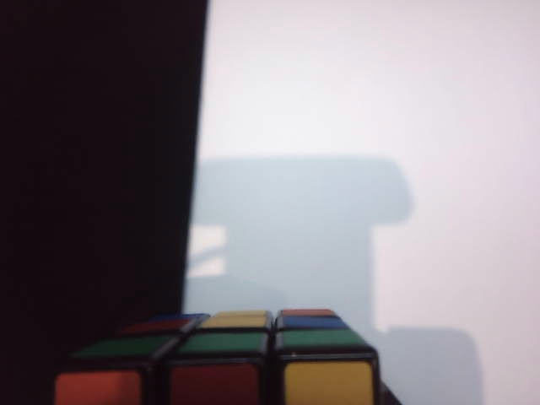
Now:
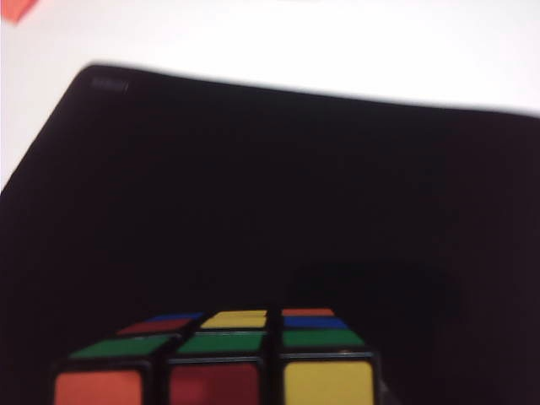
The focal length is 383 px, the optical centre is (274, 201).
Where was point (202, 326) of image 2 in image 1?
on the gripper
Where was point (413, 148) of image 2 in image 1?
out of view
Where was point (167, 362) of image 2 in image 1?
on the gripper
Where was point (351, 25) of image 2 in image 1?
out of view
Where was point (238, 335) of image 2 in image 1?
on the gripper
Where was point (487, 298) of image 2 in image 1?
[107, 77]
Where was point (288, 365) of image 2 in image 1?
moved
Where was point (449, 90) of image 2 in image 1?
out of view
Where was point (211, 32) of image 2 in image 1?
out of view
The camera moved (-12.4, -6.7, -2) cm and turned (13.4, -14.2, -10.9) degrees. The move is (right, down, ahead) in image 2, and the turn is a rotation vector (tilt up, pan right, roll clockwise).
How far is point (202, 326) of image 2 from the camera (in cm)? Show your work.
In image 1: it moves with the camera, so can't triangulate
Depth by eye ~ 10.1 cm
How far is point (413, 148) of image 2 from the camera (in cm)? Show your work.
In image 1: out of view, so can't triangulate
Depth by eye ~ 23.5 cm
